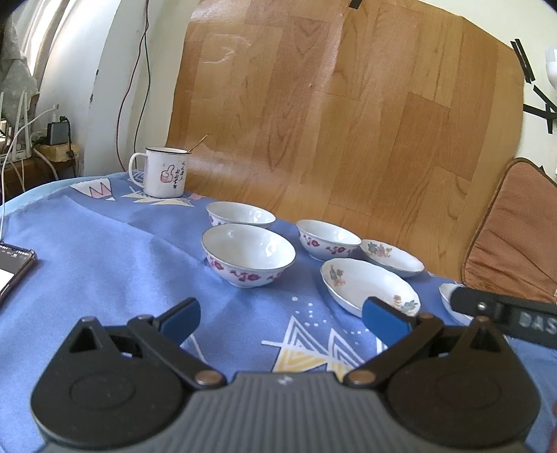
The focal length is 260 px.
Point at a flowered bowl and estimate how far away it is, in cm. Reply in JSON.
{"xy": [248, 255], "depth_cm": 26.8}
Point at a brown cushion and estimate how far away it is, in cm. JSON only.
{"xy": [503, 265], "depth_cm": 41.3}
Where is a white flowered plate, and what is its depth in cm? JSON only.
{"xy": [351, 280], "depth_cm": 30.0}
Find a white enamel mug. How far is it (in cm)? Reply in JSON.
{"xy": [165, 170], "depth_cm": 41.2}
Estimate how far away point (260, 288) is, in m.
0.25
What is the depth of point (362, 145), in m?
0.45
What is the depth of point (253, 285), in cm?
23.2
